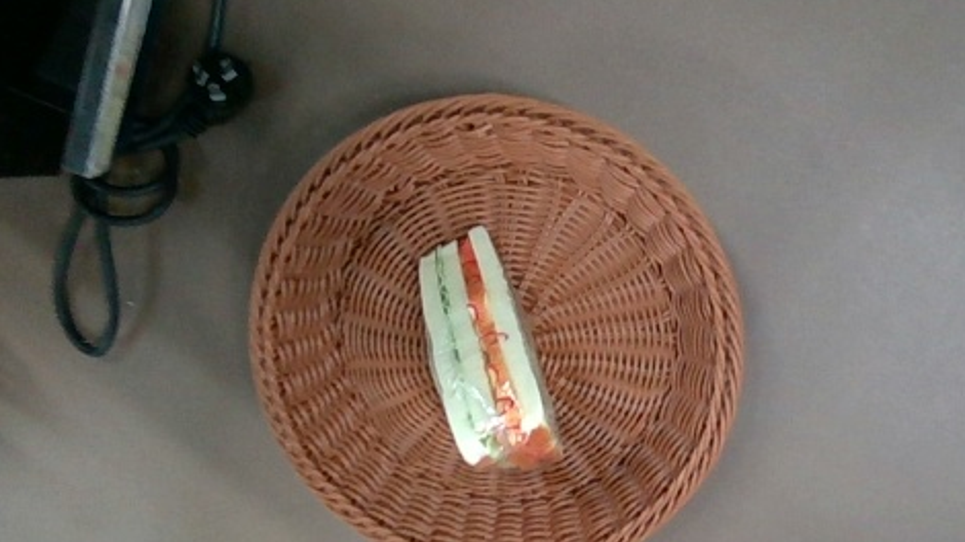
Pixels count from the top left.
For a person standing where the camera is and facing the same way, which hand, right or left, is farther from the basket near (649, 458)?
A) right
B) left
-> B) left
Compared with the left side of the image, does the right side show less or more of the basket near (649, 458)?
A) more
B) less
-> A) more
